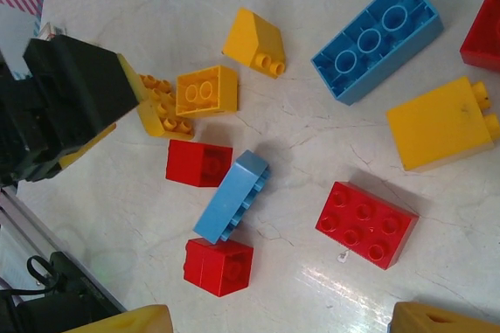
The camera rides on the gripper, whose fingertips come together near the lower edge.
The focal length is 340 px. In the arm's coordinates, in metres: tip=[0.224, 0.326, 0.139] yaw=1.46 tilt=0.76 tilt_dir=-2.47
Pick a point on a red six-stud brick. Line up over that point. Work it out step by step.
Red six-stud brick: pixel (366, 225)
Where the gripper would land: (395, 264)
Error right in the image ≈ -0.013 m
Error up in the image ≈ 0.022 m
Image right, in the arm's axes = (cos(yaw), sin(yaw)) = (cos(1.46), sin(1.46)) = (0.111, 0.994)
Image up, in the arm's axes = (-sin(yaw), cos(yaw)) = (-0.994, 0.111)
Move = error right × image right + error up × image up = -0.013 × (0.111, 0.994) + 0.022 × (-0.994, 0.111) = (-0.023, -0.010) m
Target = tip + move = (0.224, 0.326) + (-0.023, -0.010) = (0.201, 0.316) m
Length of the move = √((-0.023)² + (-0.010)²) = 0.025 m
Lined up already (within 0.02 m)? 0.025 ≥ 0.02, so no
